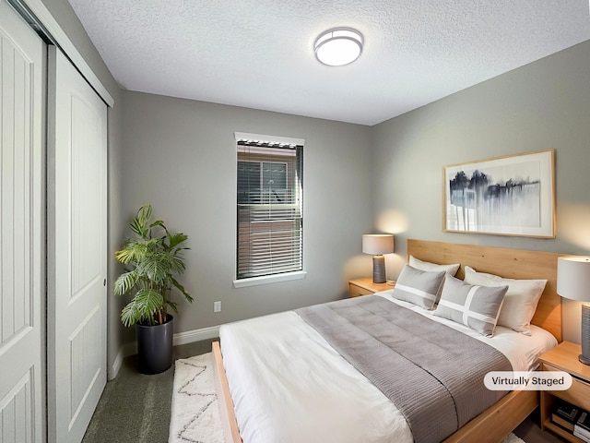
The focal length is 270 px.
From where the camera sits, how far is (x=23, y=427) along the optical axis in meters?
1.21

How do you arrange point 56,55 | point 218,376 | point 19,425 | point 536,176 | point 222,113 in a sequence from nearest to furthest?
1. point 19,425
2. point 56,55
3. point 218,376
4. point 536,176
5. point 222,113

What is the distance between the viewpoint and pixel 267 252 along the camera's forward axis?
11.4 feet

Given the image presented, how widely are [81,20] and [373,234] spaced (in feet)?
11.3

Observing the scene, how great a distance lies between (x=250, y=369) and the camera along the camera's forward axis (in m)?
1.63

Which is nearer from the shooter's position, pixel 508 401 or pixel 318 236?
pixel 508 401

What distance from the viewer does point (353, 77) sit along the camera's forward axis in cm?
252

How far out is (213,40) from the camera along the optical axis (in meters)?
1.96

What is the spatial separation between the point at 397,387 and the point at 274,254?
2.26 metres

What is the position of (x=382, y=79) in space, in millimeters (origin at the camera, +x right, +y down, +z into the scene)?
(821, -1334, 2572)

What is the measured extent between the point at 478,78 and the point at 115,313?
4.03m

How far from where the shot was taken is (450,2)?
162 centimetres

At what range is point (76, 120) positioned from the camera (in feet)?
5.62

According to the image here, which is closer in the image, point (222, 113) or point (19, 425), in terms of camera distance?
point (19, 425)

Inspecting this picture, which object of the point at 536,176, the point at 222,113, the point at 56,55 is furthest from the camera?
the point at 222,113

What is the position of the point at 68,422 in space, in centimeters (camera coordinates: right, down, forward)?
(-130, 115, 156)

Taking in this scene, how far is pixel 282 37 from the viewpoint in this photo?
1.92m

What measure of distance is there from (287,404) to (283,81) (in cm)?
255

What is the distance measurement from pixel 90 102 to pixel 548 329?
3.88m

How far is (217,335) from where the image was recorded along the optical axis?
3.14 meters

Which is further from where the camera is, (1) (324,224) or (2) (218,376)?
(1) (324,224)

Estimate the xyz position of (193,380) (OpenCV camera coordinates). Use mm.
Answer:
(-881, 1376, 2361)

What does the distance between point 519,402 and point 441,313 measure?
0.73 m
